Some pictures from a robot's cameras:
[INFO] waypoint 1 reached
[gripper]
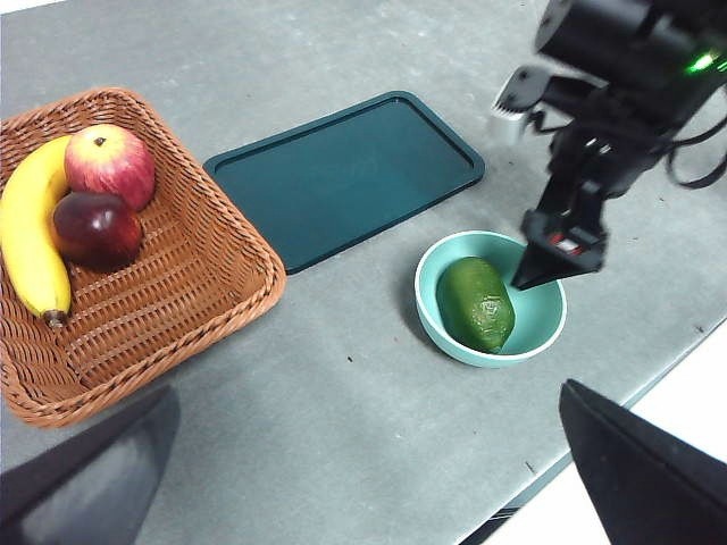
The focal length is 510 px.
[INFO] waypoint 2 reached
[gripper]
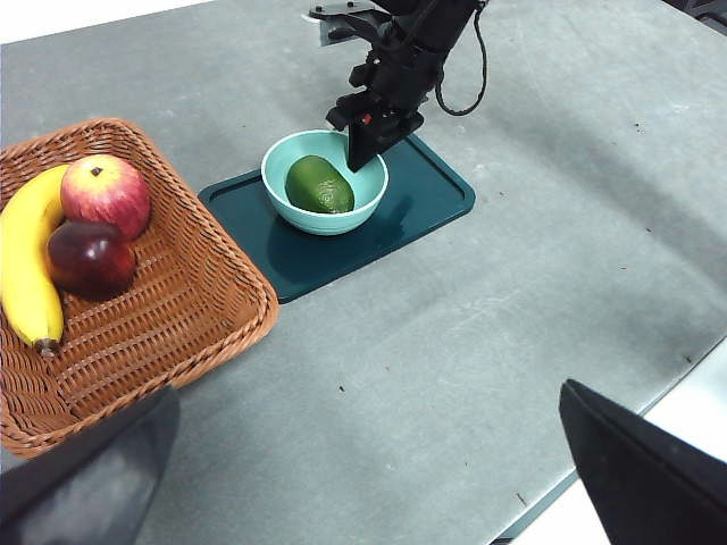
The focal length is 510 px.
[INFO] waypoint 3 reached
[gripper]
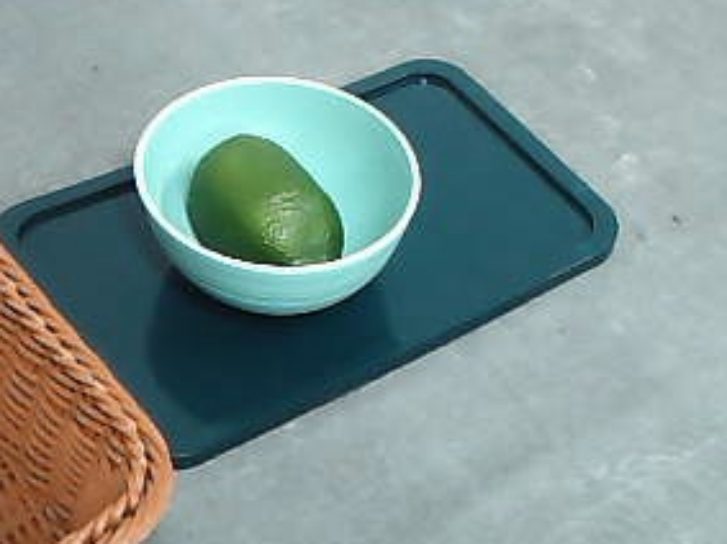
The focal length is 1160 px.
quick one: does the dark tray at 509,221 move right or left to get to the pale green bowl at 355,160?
left

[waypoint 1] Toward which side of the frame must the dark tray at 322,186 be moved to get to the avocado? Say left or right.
right

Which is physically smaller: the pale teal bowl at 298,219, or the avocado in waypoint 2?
avocado

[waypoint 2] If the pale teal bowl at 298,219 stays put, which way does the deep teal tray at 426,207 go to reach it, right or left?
left

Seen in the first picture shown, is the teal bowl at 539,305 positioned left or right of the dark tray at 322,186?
right

